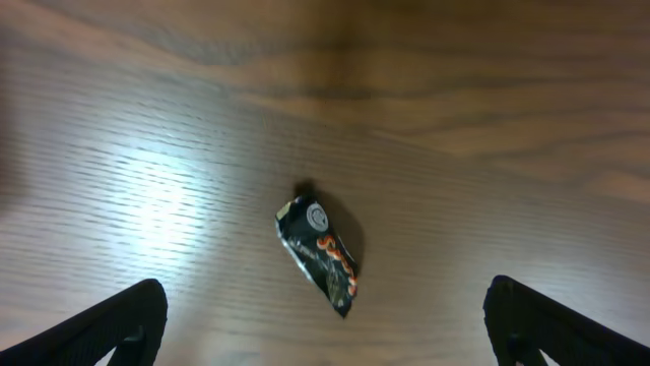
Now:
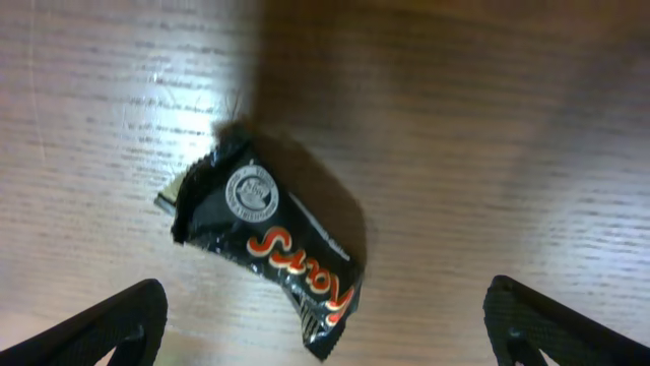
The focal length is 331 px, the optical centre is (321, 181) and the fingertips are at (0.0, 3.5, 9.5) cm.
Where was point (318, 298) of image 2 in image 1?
[346, 275]
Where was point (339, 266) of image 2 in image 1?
[351, 264]
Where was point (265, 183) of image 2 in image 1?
[322, 213]
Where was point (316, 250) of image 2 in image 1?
[342, 252]
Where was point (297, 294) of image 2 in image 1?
[333, 273]
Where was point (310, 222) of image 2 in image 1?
[338, 237]
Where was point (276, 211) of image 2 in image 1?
[328, 227]
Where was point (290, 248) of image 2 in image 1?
[334, 246]
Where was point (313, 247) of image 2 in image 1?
[341, 250]
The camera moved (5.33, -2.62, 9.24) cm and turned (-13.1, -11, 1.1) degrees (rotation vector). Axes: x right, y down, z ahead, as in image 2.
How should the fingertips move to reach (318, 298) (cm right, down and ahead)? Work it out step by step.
In image 1: (346, 275)
Lens distortion: small
With the camera's turn undone = (346, 275) rotated by (13.1, 11, -1.1) degrees = (411, 197)
Shift in y = 197 - 298 = -101 px
Pixels from centre = 197 - 181 = 16 px
Depth = (focal length · move down - pixels from centre · move ahead) / shift = (331 · (-2.62) - 16 · 9.24) / (-101) = (-867.22 - 147.84) / (-101) = -1015.06 / (-101) = 10.1 cm
Right of the camera = (x - centre x) · depth / focal length = (318 - 321) · 10.1 / 331 = -0.1 cm
Down from the camera = (y - centre y) · depth / focal length = (298 - 181) · 10.1 / 331 = 3.6 cm
From the fingertips = (right, down, depth) - fingertips = (-0.1, 3.6, 10.1) - (0.0, 3.5, 9.5) = (-0.1, 0.1, 0.6) cm
Would closing now pinch that exact spot? maybe
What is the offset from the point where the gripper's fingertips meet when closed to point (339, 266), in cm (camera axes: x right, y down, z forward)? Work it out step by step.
In image 1: (351, 264)
Lens distortion: small
With the camera's turn undone = (351, 264) rotated by (13.1, 11, -1.1) degrees = (416, 187)
Shift in y = 187 - 266 = -79 px
Pixels from centre = 187 - 181 = 6 px
Depth = (focal length · move down - pixels from centre · move ahead) / shift = (331 · (-2.62) - 6 · 9.24) / (-79) = (-867.22 - 55.44) / (-79) = -922.66 / (-79) = 11.7 cm
Right of the camera = (x - centre x) · depth / focal length = (339 - 321) · 11.7 / 331 = 0.6 cm
Down from the camera = (y - centre y) · depth / focal length = (266 - 181) · 11.7 / 331 = 3.0 cm
From the fingertips = (right, down, depth) - fingertips = (0.6, 3.0, 11.7) - (0.0, 3.5, 9.5) = (0.6, -0.5, 2.2) cm
Would closing now pinch that exact spot? no
